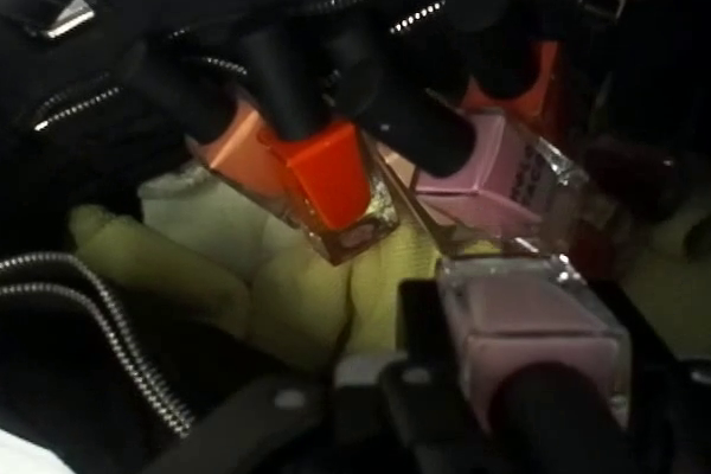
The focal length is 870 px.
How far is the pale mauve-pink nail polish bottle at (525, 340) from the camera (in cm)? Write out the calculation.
Physical size ≈ 2.8 cm
Opposite edges: (453, 343), (630, 338)
Apparent size = √((630 − 453)² + (343 − 338)²) = 177 px
Depth = focal length × physical size / apparent size = 870 × 2.8 / 177 = 13.8 cm
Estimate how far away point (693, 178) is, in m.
0.253
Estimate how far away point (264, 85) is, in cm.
24.6
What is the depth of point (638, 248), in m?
0.263
